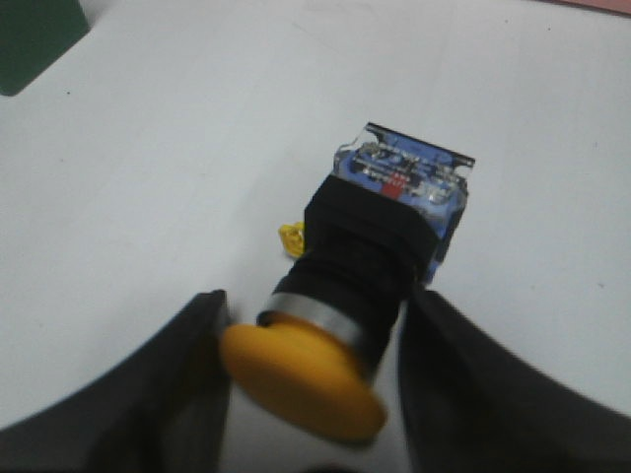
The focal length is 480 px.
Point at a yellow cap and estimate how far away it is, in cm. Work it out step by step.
Position in the image: (303, 374)
Endpoints: (225, 330), (384, 420)
Size in the image = √((384 − 225)² + (420 − 330)²) = 183 px
True size ≈ 3.8 cm
Depth = focal length × true size ÷ size in the image = 480 × 3.8 ÷ 183 = 10.0 cm
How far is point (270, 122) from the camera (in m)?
0.179
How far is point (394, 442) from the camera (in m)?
0.116
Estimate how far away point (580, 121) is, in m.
0.179
